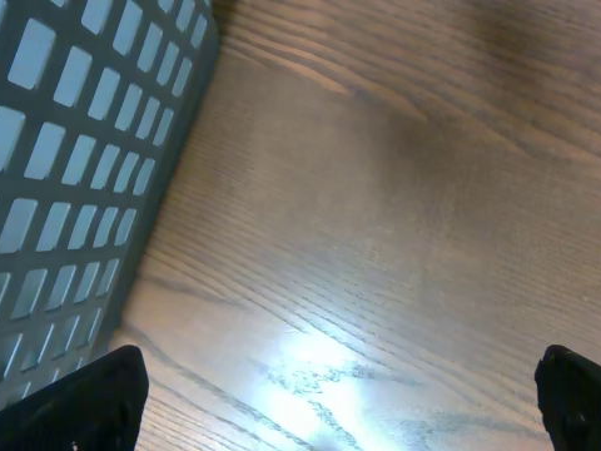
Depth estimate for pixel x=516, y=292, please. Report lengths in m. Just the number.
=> 0.276
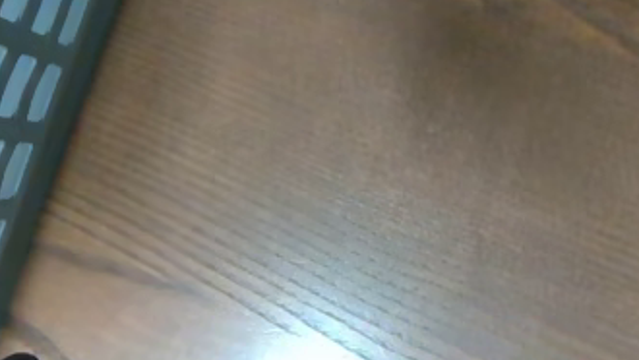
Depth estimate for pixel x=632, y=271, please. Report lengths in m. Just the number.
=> 0.283
